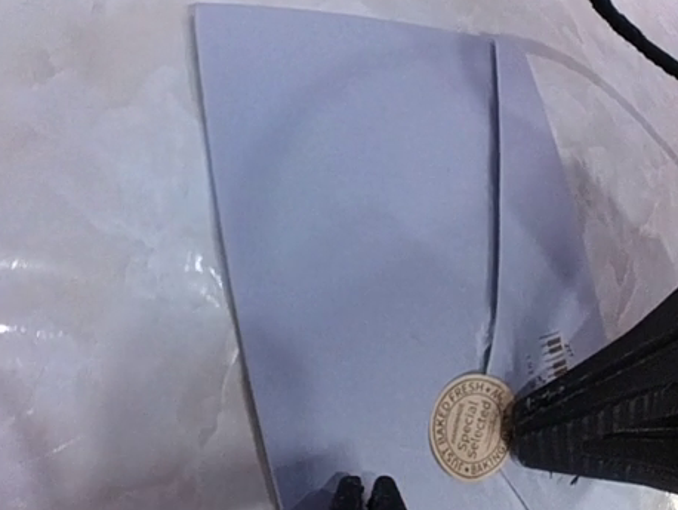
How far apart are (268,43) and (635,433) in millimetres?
132

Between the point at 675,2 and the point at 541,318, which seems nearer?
the point at 541,318

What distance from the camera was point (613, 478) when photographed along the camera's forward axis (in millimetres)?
108

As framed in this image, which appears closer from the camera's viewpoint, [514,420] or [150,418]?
[150,418]

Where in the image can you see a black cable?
(650, 49)

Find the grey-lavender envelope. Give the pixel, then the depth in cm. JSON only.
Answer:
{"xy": [375, 251], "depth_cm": 11.9}

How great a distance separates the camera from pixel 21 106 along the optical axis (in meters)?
0.09

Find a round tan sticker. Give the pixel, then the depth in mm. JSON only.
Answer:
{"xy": [472, 430], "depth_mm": 118}

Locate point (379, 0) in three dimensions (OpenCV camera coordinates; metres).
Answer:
(0.012, -0.074, 0.141)

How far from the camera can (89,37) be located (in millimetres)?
100

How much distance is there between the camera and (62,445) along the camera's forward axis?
81 mm

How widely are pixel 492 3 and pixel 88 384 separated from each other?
17.1 cm

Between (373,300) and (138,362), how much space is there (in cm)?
5.2

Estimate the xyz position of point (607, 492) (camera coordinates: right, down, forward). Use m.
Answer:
(0.080, 0.073, 0.133)

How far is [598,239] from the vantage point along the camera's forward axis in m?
0.16

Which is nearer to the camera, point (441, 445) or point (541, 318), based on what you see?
point (441, 445)

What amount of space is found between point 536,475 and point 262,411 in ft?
0.25

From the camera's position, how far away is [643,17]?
234 mm

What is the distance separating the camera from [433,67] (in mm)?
143

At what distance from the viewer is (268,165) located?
0.11 metres
